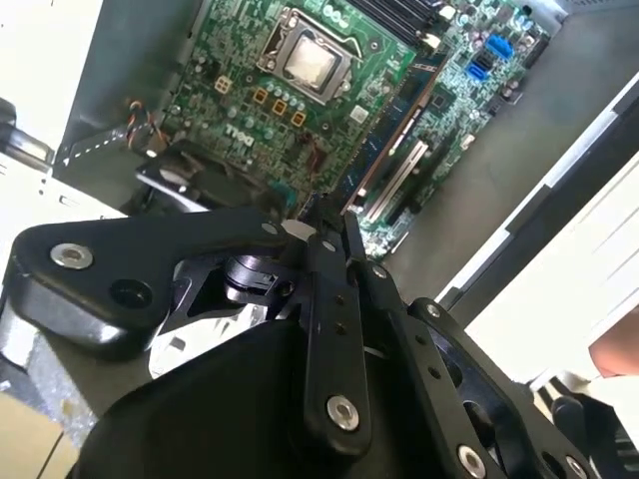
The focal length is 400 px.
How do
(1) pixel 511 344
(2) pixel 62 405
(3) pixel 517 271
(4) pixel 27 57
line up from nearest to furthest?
(2) pixel 62 405, (4) pixel 27 57, (3) pixel 517 271, (1) pixel 511 344

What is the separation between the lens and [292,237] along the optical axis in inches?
4.90

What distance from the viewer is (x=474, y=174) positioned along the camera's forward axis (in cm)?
32.8

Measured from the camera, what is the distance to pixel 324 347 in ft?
0.246

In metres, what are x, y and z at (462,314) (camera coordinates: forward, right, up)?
(0.247, 0.091, -0.048)

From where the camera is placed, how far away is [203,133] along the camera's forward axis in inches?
13.81

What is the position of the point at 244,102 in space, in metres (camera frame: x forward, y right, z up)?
(0.339, -0.064, 0.118)

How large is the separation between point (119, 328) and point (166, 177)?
0.635 feet

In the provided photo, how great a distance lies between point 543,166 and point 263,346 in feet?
0.800

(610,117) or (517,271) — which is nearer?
(610,117)

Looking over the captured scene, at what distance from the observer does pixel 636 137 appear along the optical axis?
0.644 ft

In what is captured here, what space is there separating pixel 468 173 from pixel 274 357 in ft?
0.995

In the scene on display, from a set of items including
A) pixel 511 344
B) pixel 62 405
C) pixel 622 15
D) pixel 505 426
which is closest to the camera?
pixel 62 405

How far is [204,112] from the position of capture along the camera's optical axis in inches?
13.52

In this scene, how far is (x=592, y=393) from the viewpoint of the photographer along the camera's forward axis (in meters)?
0.919

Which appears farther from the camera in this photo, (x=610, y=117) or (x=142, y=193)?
(x=142, y=193)

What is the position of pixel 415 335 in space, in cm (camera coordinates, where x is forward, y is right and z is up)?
(9.0, 2.2, -2.2)

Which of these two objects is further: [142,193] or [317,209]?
[142,193]

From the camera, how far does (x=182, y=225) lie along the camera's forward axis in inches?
3.63

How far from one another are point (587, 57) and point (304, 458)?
32.0 centimetres

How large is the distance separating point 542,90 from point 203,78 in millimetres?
270

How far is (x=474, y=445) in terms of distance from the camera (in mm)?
67

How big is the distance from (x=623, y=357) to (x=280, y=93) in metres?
0.739
